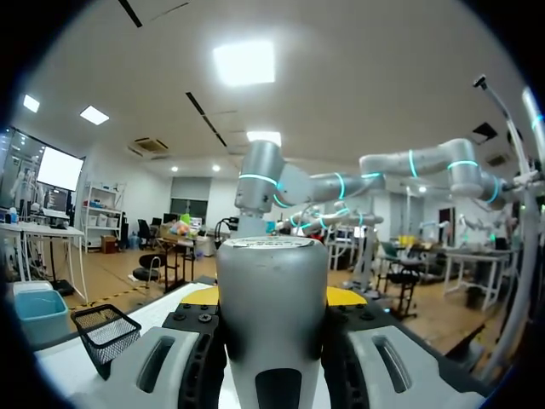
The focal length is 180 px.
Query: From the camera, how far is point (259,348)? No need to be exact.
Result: 6 centimetres
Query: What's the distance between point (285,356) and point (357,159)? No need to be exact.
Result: 413 centimetres
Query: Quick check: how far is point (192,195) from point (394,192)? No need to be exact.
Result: 622 centimetres
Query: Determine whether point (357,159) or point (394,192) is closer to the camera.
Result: Point (357,159)
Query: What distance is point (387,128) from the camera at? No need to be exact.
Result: 226 centimetres
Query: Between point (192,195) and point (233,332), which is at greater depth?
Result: Point (192,195)
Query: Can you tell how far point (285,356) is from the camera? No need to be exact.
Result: 6 centimetres
